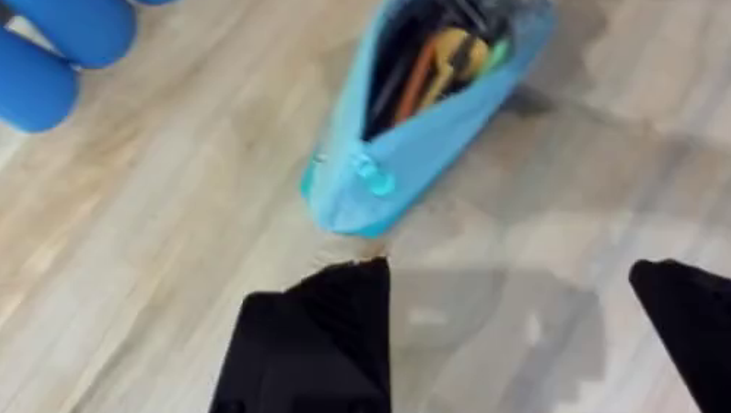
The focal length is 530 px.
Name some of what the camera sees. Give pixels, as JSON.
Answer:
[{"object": "bag", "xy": [417, 103]}]

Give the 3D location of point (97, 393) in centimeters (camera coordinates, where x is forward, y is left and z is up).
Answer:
(43.2, 21.5, -15.0)

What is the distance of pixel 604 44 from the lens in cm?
44.2

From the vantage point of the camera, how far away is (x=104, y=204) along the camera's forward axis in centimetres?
46.5

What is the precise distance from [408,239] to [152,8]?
12.34 inches

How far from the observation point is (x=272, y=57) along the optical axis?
1.559ft

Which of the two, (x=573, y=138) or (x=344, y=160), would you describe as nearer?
(x=344, y=160)

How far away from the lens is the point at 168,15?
1.627 ft

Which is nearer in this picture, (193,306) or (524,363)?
(524,363)

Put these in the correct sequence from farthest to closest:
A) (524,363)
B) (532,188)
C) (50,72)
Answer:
(50,72) → (532,188) → (524,363)

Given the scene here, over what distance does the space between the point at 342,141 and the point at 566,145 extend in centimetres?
18.9

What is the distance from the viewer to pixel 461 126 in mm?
396

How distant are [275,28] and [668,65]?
334mm

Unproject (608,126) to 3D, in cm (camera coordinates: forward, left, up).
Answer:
(42.8, -19.8, 6.5)

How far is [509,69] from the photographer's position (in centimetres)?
38.6

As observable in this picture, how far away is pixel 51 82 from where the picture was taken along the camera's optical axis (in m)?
0.461

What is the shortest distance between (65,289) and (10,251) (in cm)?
6.1

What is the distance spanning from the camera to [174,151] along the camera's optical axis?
46.7 centimetres
